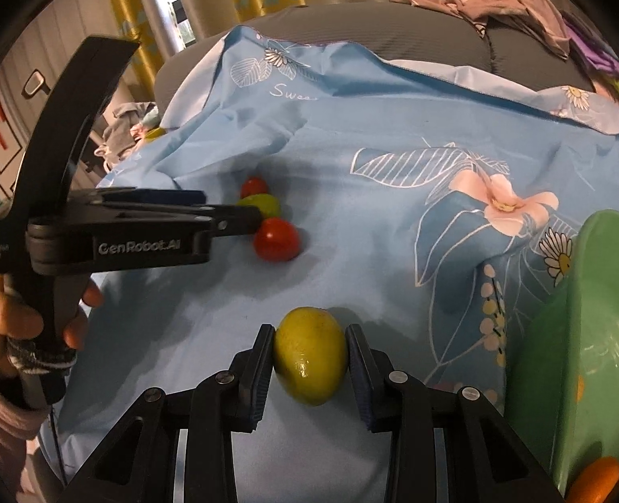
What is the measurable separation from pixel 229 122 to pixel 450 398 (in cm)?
44.0

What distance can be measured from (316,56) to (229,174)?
281 mm

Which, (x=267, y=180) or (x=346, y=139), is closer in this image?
(x=267, y=180)

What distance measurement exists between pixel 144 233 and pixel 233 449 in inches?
4.71

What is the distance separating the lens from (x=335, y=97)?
36.6cm

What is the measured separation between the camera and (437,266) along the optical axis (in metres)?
0.133

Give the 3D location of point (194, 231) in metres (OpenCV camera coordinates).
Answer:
(-0.046, -0.009, 0.092)

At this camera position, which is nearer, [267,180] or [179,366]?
[179,366]

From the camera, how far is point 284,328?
0.107 m

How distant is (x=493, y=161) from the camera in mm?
181

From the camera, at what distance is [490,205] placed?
136 millimetres

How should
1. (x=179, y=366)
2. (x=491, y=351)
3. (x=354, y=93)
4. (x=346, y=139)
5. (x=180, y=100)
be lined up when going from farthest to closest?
(x=180, y=100), (x=354, y=93), (x=346, y=139), (x=179, y=366), (x=491, y=351)

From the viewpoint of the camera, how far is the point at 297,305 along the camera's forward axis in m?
0.151

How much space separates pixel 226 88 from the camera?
14.45 inches

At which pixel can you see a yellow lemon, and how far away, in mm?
(310, 355), 95 mm

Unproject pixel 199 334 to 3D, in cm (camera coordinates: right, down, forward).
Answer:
(-7.6, 5.6, 15.1)

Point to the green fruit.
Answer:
[264,203]

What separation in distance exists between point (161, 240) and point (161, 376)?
11.3 centimetres

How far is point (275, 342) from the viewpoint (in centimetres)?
10.7
